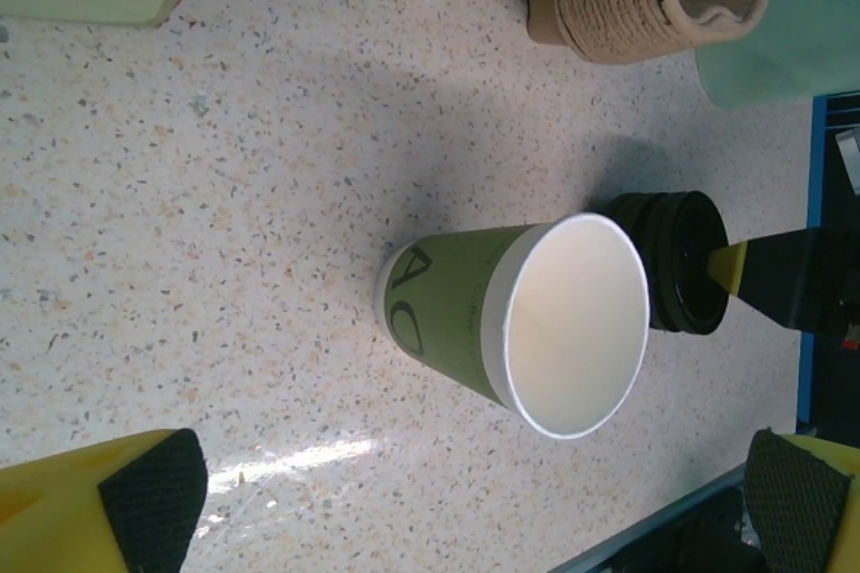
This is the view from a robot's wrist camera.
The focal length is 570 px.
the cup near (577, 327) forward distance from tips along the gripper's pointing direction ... 15.2cm.
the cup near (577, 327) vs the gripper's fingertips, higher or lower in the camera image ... Higher.
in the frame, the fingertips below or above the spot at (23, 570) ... Above.
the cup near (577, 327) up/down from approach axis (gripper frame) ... 7.8cm down.
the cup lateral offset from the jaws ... 4.8cm to the right.
